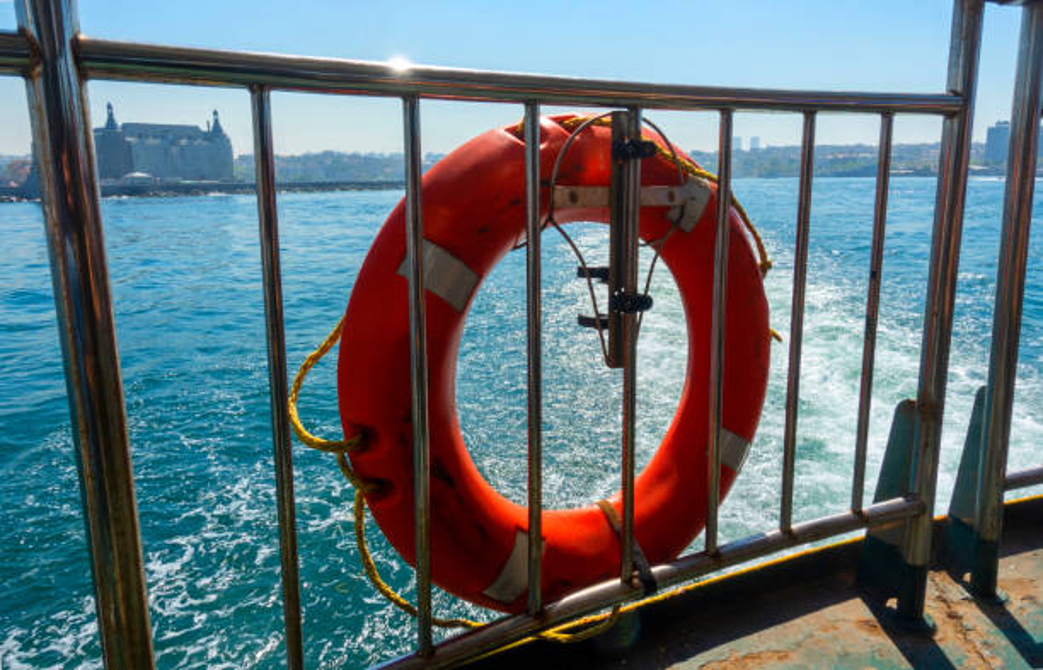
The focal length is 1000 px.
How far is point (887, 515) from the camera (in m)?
1.73
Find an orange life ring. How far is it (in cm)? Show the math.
Pixel: (450, 283)
Endpoints: (512, 611), (559, 116)
Size in pixels = √((559 - 512)² + (611 - 116)²) = 497 px
True size ≈ 77.5 cm
Depth = focal length × true size / size in pixels = 1000 × 77.5 / 497 = 155.9 cm
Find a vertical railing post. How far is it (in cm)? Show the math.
Pixel: (418, 372)
Endpoints: (413, 96), (423, 653)
Size in pixels = √((423 - 413)² + (653 - 96)²) = 557 px
True size ≈ 71.1 cm
Depth = focal length × true size / size in pixels = 1000 × 71.1 / 557 = 127.6 cm
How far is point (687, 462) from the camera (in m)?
1.79
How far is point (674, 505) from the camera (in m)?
1.75
